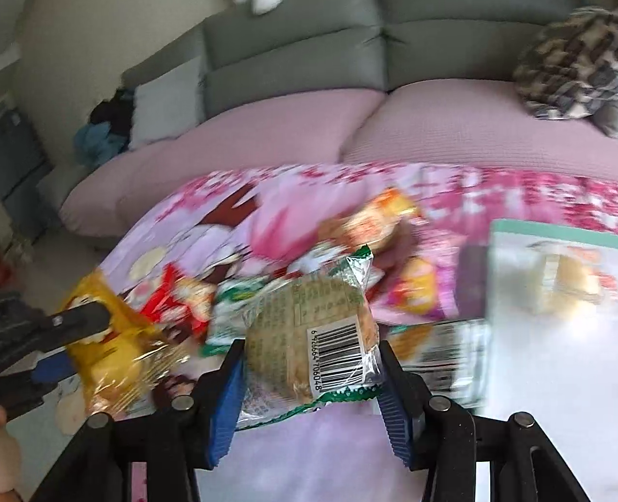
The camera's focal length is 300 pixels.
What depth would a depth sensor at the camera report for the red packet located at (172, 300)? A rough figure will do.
23cm
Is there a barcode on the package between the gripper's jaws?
Yes, there is.
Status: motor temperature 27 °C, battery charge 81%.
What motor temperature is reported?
The reported motor temperature is 27 °C.
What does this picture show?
A black gripper with blue pads holds a packaged round snack over a table of colourful snack packets, with a second gripper at the left and a sofa behind.
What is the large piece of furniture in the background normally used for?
It is a sofa, used for people to sit on.
